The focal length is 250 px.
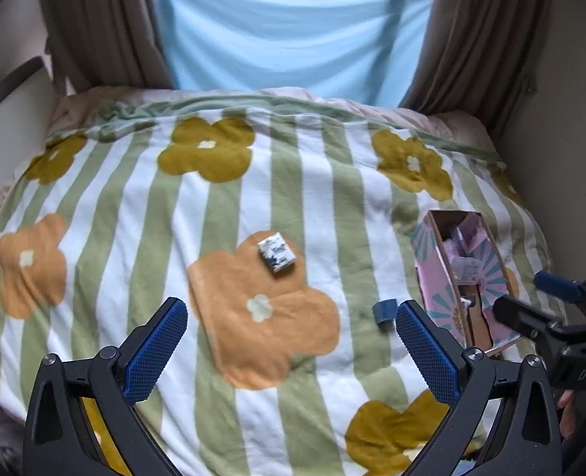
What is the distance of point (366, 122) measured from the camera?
0.732 metres

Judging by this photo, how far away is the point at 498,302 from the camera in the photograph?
0.400 metres

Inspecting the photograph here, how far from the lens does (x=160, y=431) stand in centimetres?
26.7

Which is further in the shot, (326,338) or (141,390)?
(326,338)

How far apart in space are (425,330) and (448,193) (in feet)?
2.197

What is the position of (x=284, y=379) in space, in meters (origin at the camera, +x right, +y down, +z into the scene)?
(-0.013, 0.233, 0.365)

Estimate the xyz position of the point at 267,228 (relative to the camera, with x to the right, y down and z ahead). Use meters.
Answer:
(-0.051, -0.019, 0.510)

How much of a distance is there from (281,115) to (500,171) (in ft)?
3.165

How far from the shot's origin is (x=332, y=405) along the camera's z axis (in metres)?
0.341

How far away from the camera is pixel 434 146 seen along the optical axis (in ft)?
2.521

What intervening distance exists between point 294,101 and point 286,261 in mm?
544

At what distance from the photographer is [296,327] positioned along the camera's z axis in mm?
424

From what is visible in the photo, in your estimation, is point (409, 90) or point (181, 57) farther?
point (409, 90)

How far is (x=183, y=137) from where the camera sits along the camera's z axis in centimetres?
62.3

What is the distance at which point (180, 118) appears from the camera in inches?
25.62

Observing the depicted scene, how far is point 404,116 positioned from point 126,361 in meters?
1.029

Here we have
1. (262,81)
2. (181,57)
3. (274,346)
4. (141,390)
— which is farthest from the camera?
(262,81)

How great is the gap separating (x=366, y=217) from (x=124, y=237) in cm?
53.3

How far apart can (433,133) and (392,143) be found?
0.293 m

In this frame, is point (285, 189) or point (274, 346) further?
point (285, 189)

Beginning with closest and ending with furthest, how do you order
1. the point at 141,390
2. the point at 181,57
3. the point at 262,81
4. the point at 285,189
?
the point at 141,390 → the point at 285,189 → the point at 181,57 → the point at 262,81

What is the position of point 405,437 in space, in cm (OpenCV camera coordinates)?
(19.2, 34.0, 29.1)

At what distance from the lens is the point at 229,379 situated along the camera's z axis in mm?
347
